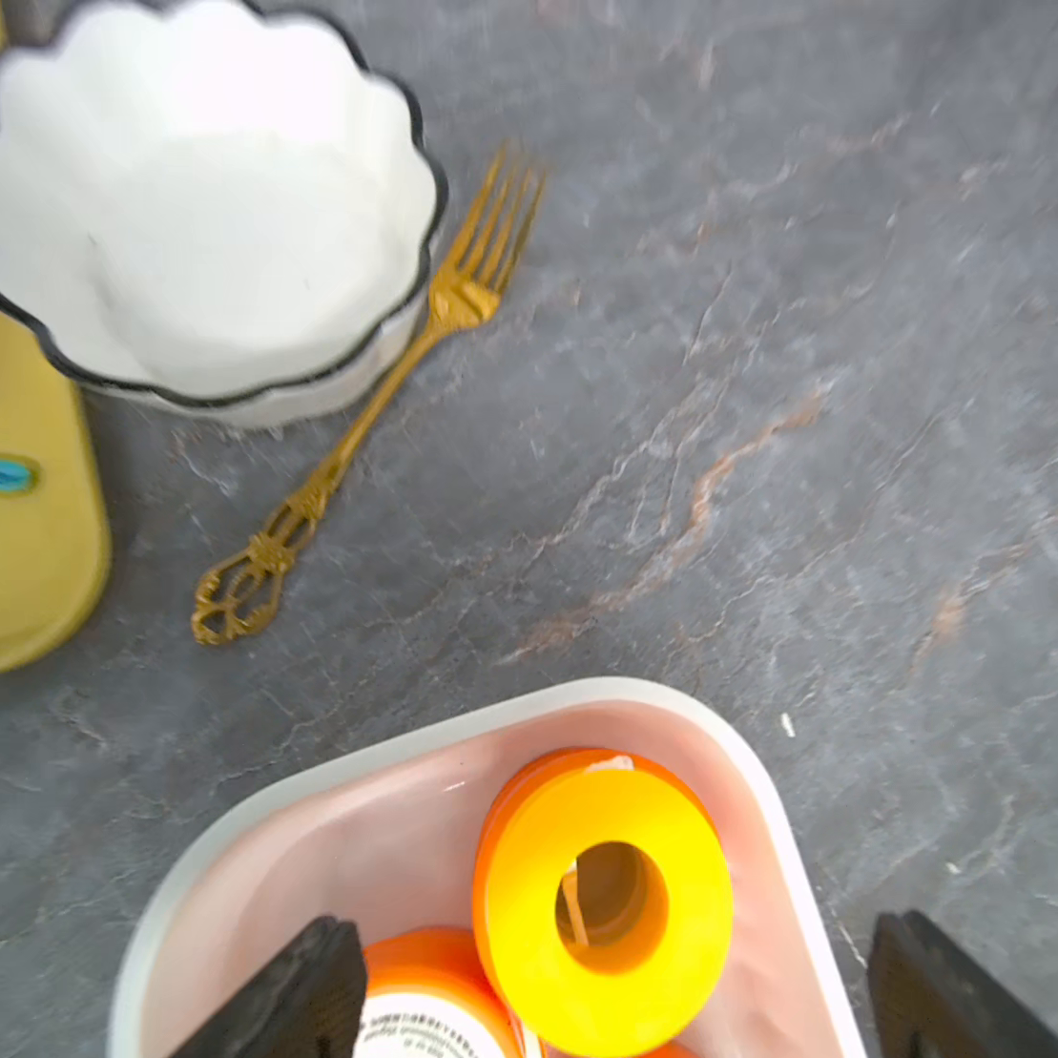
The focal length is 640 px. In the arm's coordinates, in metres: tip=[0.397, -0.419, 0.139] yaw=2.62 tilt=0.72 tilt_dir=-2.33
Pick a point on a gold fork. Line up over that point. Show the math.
Gold fork: pixel (378, 397)
Going straight down, the gripper lands at: (564, 865)
Gap right in the picture ~ -0.063 m
Gap up in the picture ~ 0.142 m
Picture right, in the arm's axes = (cos(yaw), sin(yaw)) = (cos(2.62), sin(2.62)) = (-0.867, 0.498)
Picture up, in the arm's axes = (-sin(yaw), cos(yaw)) = (-0.498, -0.867)
Move = gap right * picture right + gap up * picture up = -0.063 * (-0.867, 0.498) + 0.142 * (-0.498, -0.867) = (-0.016, -0.154) m
Target = tip + move = (0.397, -0.419) + (-0.016, -0.154) = (0.381, -0.573) m
Length of the move = sqrt((-0.016)**2 + (-0.154)**2) = 0.155 m
Already lined up (within 0.02 m)? 0.155 >= 0.02, so no
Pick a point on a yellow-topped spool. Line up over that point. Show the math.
Yellow-topped spool: pixel (528, 952)
Going straight down, the gripper lands at: (564, 865)
Gap right in the picture ~ -0.008 m
Gap up in the picture ~ -0.018 m
Picture right, in the arm's axes = (cos(yaw), sin(yaw)) = (cos(2.62), sin(2.62)) = (-0.867, 0.498)
Picture up, in the arm's axes = (-sin(yaw), cos(yaw)) = (-0.498, -0.867)
Move = gap right * picture right + gap up * picture up = -0.008 * (-0.867, 0.498) + (-0.018) * (-0.498, -0.867) = (0.016, 0.012) m
Target = tip + move = (0.397, -0.419) + (0.016, 0.012) = (0.413, -0.407) m
Length of the move = sqrt(0.016**2 + 0.012**2) = 0.02000 m
Already lined up (within 0.02 m)? 0.02000 >= 0.02, so no
